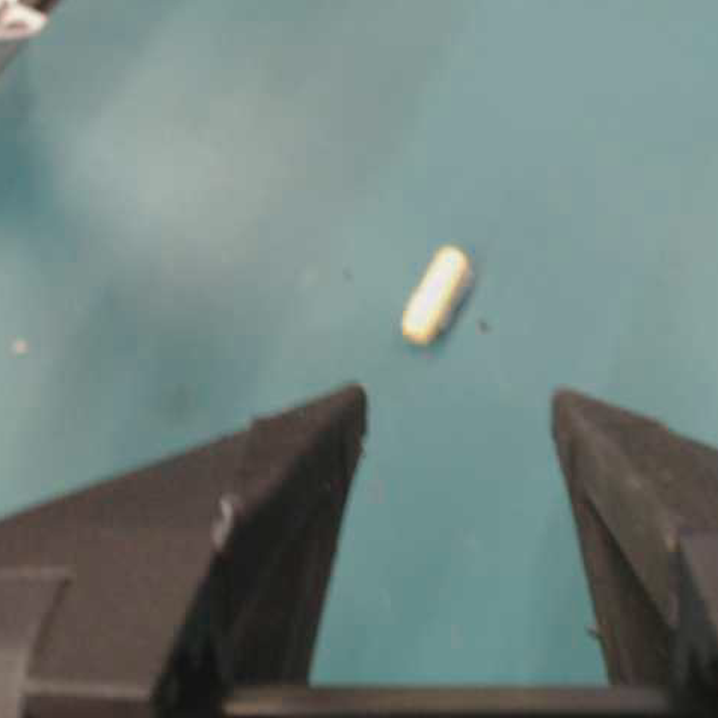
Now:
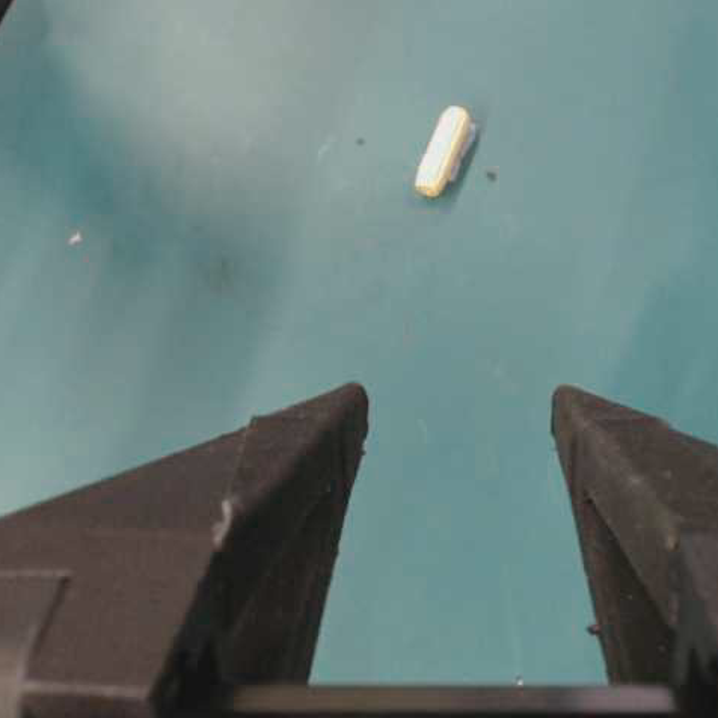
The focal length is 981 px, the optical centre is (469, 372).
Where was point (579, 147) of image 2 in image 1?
[581, 303]
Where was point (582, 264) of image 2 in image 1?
hidden
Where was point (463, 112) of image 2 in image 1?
[461, 255]
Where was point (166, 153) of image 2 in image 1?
[134, 265]
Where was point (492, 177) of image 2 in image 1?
[485, 327]
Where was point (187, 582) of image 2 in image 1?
on the gripper
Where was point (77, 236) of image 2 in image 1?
[23, 345]
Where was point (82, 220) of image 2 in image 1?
[29, 333]
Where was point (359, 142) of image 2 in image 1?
[345, 275]
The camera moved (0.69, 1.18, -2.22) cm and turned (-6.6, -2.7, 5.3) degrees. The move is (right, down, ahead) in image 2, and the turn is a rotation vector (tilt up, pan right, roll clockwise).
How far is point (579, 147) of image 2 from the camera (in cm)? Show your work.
Same point in image 1: (581, 303)
Lens distortion: small
With the camera's turn undone = (581, 303) rotated by (6.6, 2.7, -5.3) degrees = (618, 175)
Shift in x = 618 - 579 = 39 px
Pixels from centre = 618 - 469 = 149 px
Depth = (focal length * move right - pixels from centre * move ahead) / shift = (981 * 0.69 - 149 * (-2.22)) / 39 = (676.89 - (-330.78)) / 39 = 1007.67 / 39 = 25.8 cm
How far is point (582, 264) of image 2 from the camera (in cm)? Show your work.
Same point in image 1: hidden, so can't triangulate
Depth ≈ 25.5 cm
